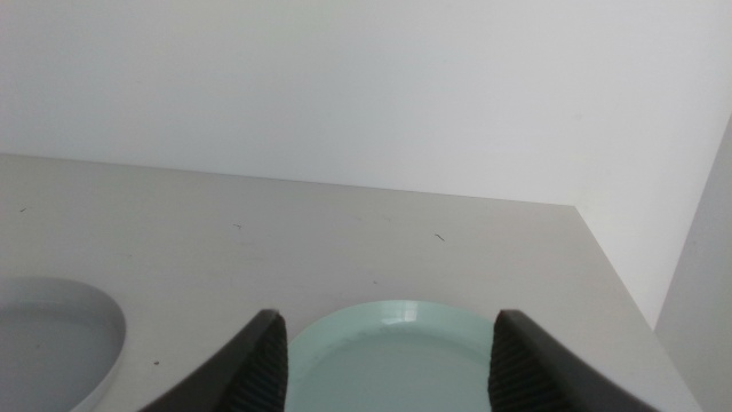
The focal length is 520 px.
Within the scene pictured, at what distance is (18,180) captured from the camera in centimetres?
61.6

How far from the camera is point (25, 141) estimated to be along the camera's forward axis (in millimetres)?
685

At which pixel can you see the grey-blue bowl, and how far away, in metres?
(50, 343), 0.370 metres

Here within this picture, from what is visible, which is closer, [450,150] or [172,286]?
[172,286]

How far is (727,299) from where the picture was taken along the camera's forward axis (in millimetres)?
579

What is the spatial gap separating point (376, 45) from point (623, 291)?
1.192ft

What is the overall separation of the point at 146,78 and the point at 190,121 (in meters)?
0.07

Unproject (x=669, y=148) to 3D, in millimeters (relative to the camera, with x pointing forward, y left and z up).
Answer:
(613, -357, 67)

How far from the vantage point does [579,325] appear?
1.428ft

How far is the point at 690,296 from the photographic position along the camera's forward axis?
2.130ft

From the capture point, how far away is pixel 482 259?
1.729 feet

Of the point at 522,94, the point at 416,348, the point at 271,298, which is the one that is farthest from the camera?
the point at 522,94

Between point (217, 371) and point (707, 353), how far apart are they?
2.267 feet

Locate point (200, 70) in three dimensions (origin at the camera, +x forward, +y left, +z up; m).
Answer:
(0.622, 0.198, 0.161)

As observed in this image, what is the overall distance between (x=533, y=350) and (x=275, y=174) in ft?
1.98

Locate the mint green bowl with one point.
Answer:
(388,355)

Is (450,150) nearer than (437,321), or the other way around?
(437,321)

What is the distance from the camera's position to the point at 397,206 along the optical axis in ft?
2.04

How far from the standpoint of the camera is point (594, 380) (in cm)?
8.6
